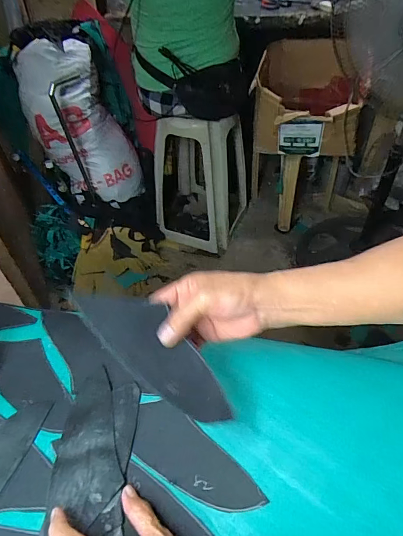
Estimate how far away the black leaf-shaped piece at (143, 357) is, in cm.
35.2
